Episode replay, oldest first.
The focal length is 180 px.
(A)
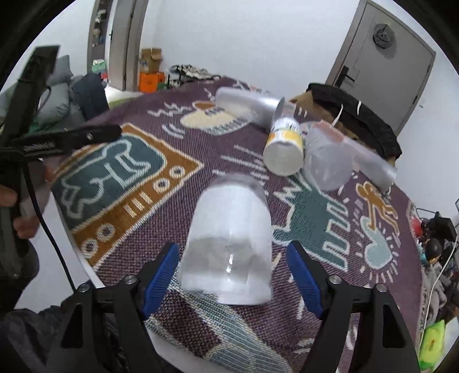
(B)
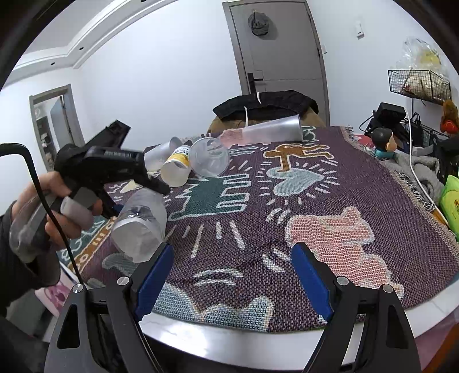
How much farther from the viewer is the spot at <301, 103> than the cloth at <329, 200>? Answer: 15.5 in
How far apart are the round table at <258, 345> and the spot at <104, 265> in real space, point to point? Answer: 9.2 in
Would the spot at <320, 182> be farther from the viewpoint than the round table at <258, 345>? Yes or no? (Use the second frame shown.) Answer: yes
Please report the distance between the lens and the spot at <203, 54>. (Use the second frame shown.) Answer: 54.1 in
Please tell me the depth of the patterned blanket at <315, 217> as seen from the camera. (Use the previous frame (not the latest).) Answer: 9.3 in
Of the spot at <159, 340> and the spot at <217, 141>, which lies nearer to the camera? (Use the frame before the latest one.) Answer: the spot at <159, 340>
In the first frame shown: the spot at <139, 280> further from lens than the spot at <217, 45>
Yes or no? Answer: no
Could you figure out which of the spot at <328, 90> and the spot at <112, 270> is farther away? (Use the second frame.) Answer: the spot at <328, 90>
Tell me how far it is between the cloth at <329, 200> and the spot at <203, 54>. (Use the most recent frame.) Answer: 75.3 in
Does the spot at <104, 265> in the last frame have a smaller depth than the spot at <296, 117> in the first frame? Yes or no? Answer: yes
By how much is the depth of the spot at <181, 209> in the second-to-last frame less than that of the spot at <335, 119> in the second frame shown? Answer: 46.5 in
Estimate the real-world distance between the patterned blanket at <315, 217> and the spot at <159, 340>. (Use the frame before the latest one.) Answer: 9.6 in
